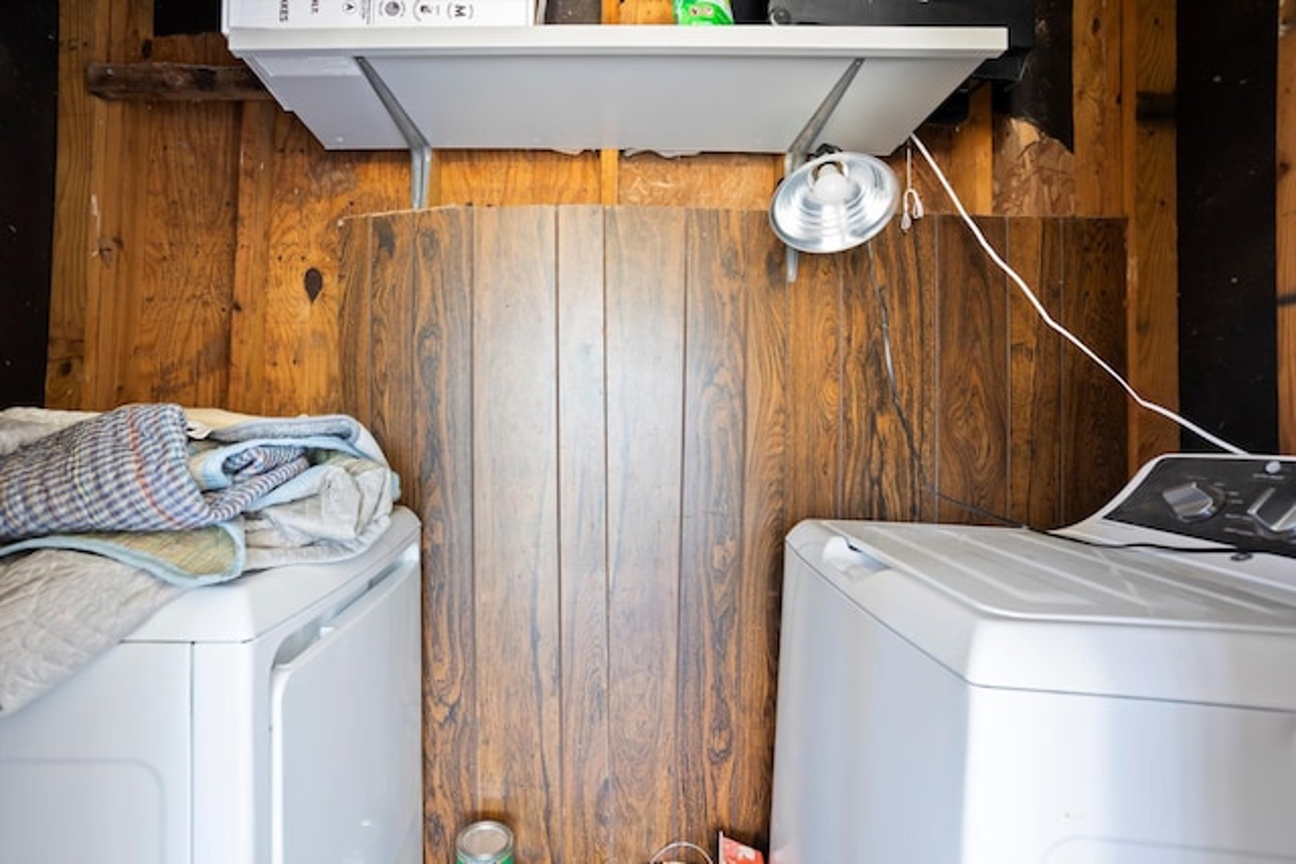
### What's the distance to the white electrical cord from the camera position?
~90.9 cm

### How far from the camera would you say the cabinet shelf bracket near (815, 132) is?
~93.5 cm

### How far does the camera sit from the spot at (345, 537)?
~59.9 cm

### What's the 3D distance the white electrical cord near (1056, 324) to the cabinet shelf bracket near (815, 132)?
~44.9 cm

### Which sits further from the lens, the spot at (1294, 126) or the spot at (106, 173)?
the spot at (106, 173)

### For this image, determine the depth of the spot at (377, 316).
~90.0 cm

